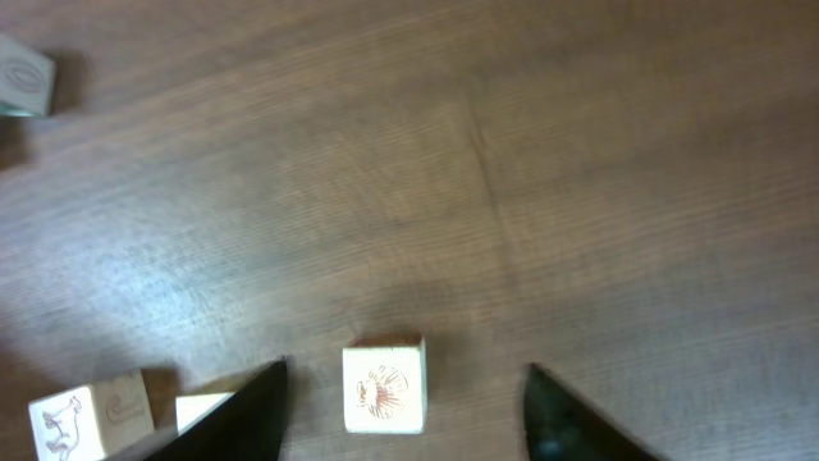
Q1. Can you tell how far the cube at [92, 420] is from the camera in inches? Roughly is fine. Answer in JSON.
A1. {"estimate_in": 6}

Q2. vertical gripper-frame offset to the cube at [92, 420] in inches? Roughly is fine. Answer in JSON. Count up as positive.
A2. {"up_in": -3}

Q3. to reach the cube at [92, 420] do the jaws go right? Answer in JSON.
A3. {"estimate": false}

